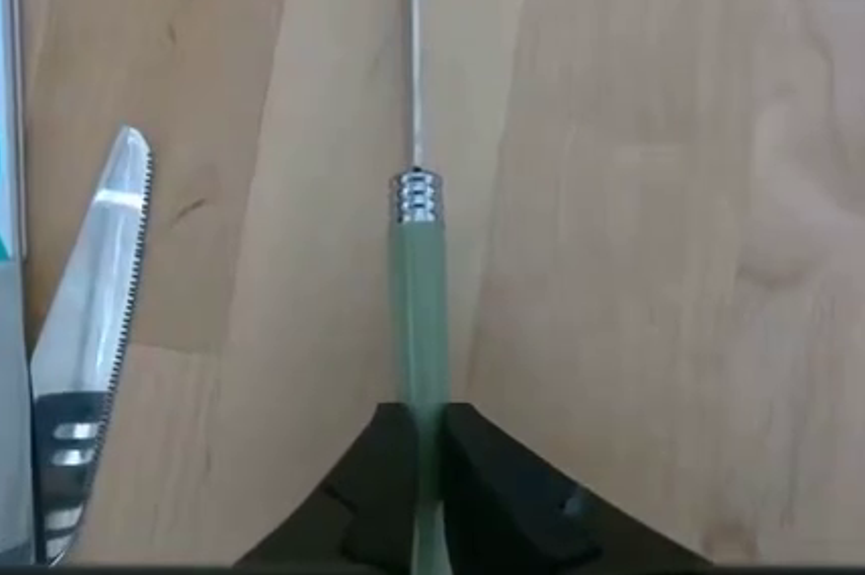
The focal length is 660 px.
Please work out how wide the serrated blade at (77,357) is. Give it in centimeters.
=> around 1.5 centimeters
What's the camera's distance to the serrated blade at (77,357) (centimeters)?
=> around 11.9 centimeters
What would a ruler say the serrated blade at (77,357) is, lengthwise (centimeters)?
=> around 7.8 centimeters
